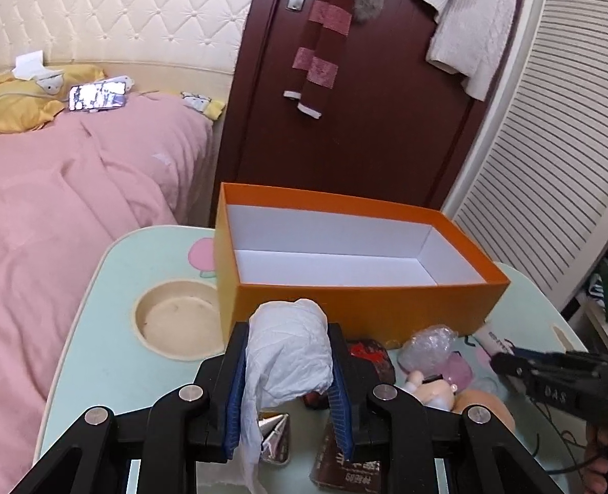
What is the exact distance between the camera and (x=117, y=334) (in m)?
0.178

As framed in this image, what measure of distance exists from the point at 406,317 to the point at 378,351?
3.2cm

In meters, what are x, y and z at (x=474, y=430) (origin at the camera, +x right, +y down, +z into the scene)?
(0.040, 0.042, 0.056)

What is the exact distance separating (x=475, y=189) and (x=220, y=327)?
3.344 feet

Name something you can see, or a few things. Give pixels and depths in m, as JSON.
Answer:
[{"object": "orange box", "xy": [363, 307], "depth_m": 0.183}, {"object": "crumpled white tissue", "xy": [288, 350], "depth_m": 0.095}]

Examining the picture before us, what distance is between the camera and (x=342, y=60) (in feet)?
2.576

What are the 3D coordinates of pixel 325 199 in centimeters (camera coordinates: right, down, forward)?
(1.9, -4.2, 28.1)

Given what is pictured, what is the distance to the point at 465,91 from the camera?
0.797 m

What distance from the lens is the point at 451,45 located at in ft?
2.288

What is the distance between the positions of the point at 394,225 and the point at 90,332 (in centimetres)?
29.3

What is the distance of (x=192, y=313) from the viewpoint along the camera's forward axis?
0.754 ft

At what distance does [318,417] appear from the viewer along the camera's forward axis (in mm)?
172

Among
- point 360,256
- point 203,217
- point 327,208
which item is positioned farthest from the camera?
point 203,217

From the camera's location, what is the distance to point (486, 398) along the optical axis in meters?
0.172

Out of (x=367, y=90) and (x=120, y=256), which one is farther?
(x=367, y=90)

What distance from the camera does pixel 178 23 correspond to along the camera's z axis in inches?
26.46

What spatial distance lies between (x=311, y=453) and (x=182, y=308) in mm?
145

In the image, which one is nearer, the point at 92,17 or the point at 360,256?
the point at 360,256
